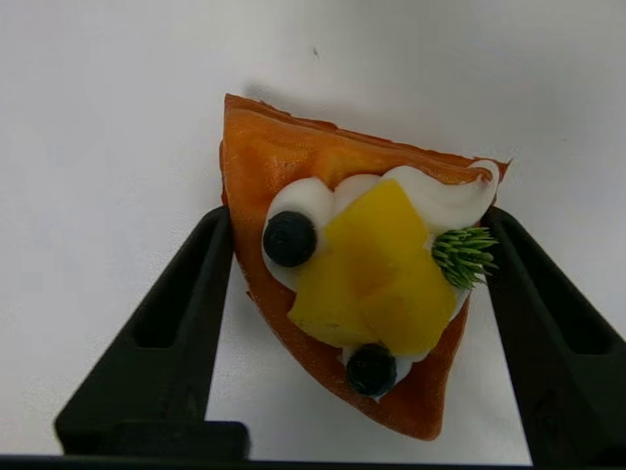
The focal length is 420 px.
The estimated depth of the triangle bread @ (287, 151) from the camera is 12 cm.
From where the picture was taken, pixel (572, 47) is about 18 cm away.
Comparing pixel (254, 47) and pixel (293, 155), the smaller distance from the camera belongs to pixel (293, 155).
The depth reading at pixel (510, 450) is 17 cm.
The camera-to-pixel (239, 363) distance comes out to 16 cm.
